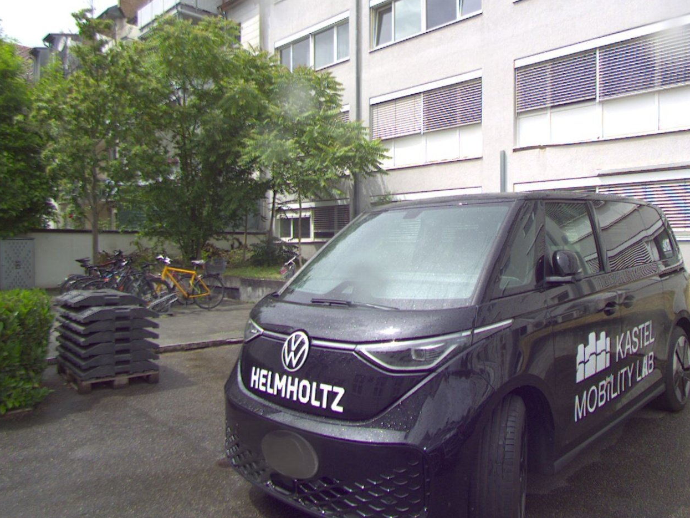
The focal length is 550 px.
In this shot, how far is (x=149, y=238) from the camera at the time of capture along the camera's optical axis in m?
19.0

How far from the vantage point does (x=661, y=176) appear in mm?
11351

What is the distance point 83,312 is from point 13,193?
40.6ft

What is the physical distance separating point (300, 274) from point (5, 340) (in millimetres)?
3053

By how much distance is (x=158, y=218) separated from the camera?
16390 millimetres

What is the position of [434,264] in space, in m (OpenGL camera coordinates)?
(0.82, -0.05, -4.95)

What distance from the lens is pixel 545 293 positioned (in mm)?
3062

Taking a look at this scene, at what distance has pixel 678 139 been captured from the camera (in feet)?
36.1

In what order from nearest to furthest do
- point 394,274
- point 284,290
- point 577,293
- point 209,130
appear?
point 577,293
point 284,290
point 394,274
point 209,130

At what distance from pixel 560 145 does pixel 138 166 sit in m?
10.1

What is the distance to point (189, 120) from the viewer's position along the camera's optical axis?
14794 millimetres

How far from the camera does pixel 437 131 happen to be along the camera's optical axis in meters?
15.9

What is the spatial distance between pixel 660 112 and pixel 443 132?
230 inches

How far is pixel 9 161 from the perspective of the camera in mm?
16171

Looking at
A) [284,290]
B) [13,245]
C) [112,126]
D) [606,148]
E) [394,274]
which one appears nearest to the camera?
[284,290]

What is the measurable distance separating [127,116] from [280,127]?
4800 mm

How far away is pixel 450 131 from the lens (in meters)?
15.5

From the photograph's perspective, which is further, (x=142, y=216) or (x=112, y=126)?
(x=142, y=216)

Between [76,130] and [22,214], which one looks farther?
[22,214]

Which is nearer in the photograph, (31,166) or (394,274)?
(394,274)

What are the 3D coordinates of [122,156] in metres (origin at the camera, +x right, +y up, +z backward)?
(-5.12, 2.30, -12.96)

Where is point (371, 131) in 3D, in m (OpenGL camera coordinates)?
(0.88, 3.98, -17.72)

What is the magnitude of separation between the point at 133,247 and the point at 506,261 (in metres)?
17.6
